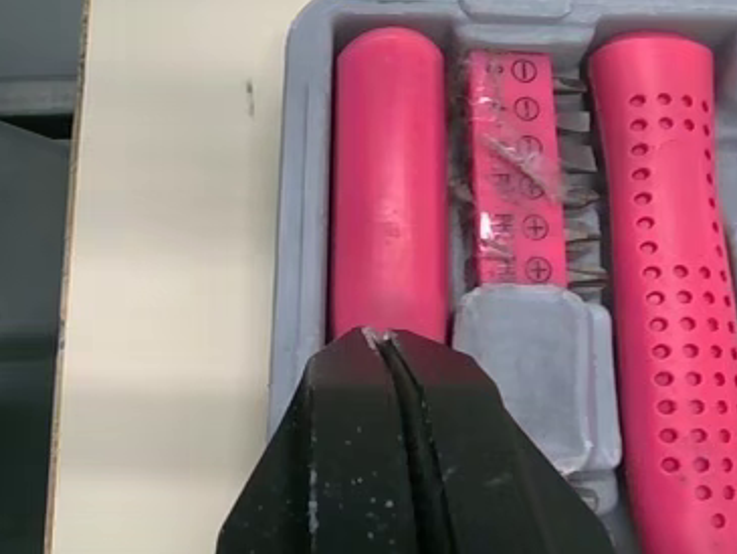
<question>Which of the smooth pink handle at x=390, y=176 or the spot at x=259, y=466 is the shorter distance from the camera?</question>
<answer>spot at x=259, y=466</answer>
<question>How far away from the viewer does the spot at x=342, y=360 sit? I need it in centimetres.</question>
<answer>8.0</answer>
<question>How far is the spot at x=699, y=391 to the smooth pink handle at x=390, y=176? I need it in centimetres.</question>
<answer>6.2</answer>
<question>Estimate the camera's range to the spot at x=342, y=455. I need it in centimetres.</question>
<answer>6.5</answer>
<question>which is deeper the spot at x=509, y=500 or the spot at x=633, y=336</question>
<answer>spot at x=633, y=336</answer>
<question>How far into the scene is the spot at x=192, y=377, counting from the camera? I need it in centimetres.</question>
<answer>14.6</answer>
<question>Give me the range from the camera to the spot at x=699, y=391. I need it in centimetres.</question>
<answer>13.1</answer>
